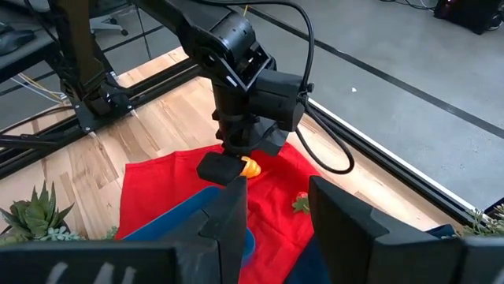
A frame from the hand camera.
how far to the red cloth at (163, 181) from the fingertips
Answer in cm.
44.8
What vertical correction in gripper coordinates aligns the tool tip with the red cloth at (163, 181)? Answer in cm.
19.5 down
